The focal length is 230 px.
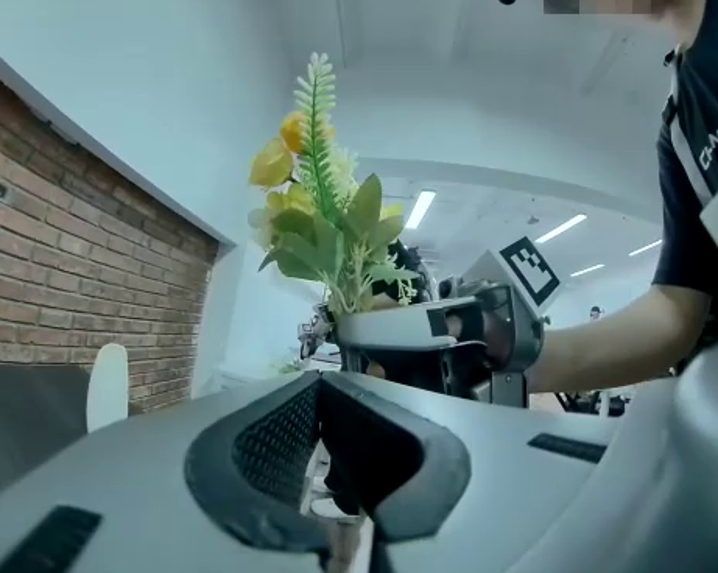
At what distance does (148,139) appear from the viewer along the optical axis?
0.50 m

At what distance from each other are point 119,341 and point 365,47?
2683 millimetres

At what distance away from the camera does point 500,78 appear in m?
1.51

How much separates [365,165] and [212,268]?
1200mm

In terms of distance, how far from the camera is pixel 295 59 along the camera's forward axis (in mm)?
1426

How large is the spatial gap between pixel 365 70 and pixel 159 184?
193.0 centimetres

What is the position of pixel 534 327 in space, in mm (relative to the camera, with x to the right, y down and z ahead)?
(130, 32, 158)

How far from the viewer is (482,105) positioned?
147.1 cm

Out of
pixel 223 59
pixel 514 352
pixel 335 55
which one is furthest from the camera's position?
pixel 335 55

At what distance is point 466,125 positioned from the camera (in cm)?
144.3

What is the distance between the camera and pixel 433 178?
1.56 m

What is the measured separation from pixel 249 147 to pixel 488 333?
1493 millimetres

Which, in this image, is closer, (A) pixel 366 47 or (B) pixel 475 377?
(B) pixel 475 377

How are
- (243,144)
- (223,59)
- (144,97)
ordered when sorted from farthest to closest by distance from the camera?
(243,144)
(223,59)
(144,97)

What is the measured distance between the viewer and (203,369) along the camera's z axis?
3.627 feet

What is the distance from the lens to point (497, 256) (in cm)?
17.4

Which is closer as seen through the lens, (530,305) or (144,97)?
(530,305)

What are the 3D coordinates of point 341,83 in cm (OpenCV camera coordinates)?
(-8.6, -167.0, 153.3)

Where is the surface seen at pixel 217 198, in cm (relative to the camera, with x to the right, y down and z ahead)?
(-67.9, -42.2, 95.6)

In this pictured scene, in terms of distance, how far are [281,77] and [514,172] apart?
1842mm

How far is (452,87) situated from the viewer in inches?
59.04

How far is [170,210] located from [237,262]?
0.47 metres

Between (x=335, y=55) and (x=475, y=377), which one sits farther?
(x=335, y=55)
